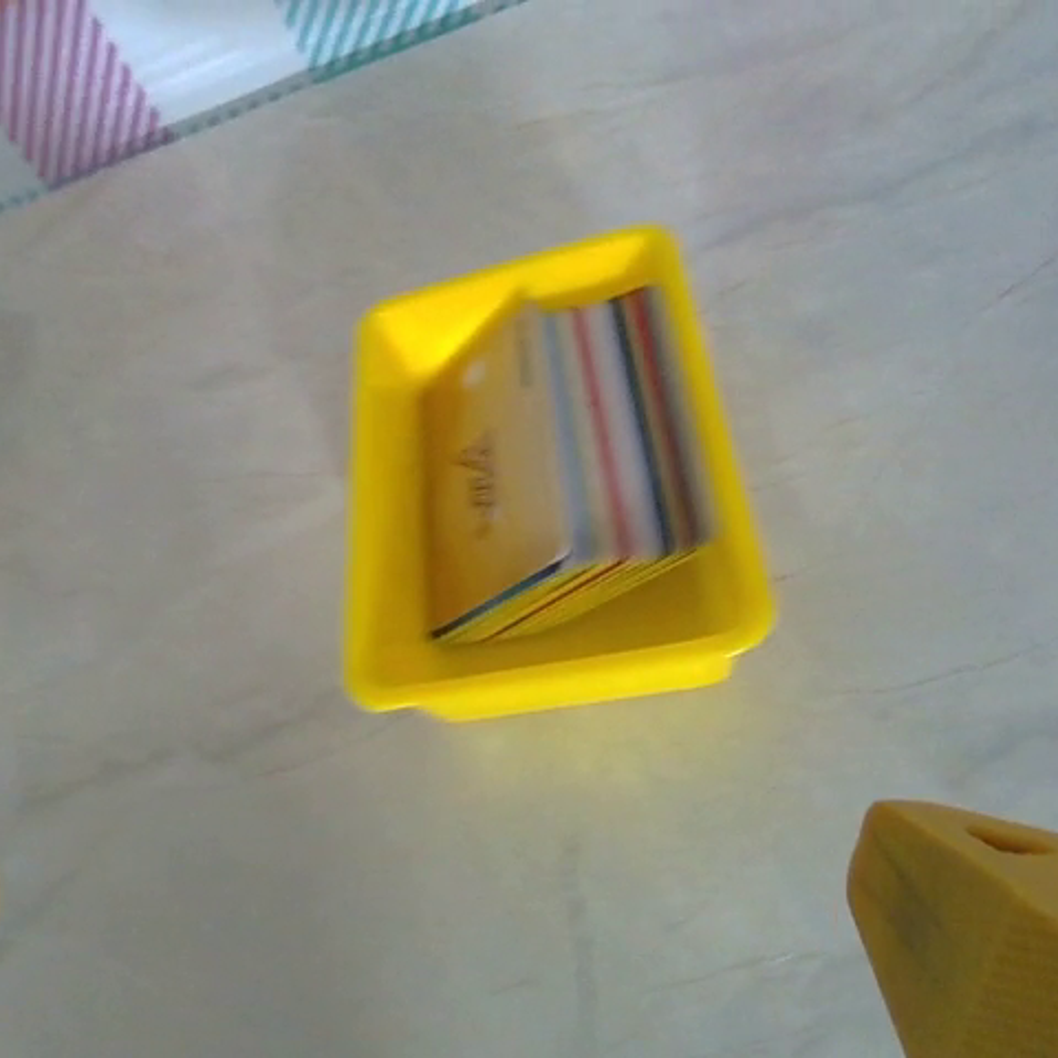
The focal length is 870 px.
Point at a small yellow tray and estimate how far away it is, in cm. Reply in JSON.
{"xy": [400, 536], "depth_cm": 23.5}
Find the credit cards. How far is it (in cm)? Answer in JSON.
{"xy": [578, 455], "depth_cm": 21.4}
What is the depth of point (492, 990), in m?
0.192
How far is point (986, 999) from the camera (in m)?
0.073
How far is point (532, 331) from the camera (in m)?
0.238
